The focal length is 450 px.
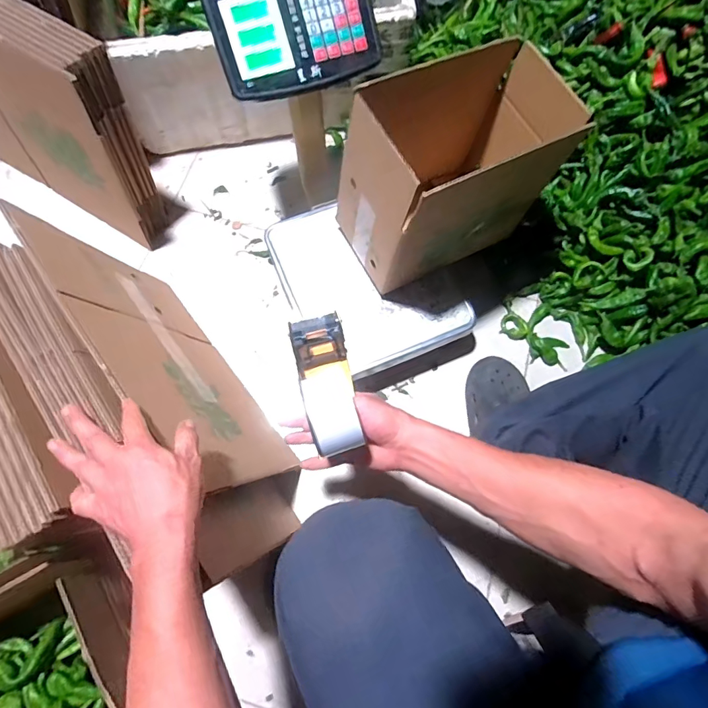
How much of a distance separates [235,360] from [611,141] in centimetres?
79.9

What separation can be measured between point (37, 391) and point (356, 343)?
18.68 inches

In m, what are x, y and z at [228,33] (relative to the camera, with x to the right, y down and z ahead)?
(-0.181, -0.462, 0.644)

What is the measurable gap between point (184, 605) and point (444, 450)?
10.58 inches

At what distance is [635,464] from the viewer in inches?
17.45

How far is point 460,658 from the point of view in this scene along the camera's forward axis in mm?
291

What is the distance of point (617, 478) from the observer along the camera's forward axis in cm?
38.3

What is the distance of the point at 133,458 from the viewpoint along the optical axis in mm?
391

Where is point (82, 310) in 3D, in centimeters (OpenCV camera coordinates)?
(-32.2, -5.1, 53.1)

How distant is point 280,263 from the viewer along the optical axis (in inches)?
31.96

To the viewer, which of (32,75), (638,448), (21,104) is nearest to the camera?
(638,448)

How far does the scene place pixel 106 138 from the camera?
0.708 m

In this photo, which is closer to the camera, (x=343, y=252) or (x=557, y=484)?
(x=557, y=484)

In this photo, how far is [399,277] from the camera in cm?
74.7

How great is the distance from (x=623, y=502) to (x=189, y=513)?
358mm

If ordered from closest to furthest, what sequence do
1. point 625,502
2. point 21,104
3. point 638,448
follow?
point 625,502, point 638,448, point 21,104

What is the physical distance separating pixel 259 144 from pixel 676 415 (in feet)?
3.218

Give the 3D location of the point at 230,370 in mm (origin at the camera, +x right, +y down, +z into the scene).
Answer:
(-229, 30, 828)

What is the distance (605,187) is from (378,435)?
2.194 feet

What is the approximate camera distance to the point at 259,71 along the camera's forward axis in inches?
26.34

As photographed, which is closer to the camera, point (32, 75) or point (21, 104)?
point (32, 75)

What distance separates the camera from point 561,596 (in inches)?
27.08

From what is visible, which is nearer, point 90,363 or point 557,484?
point 557,484
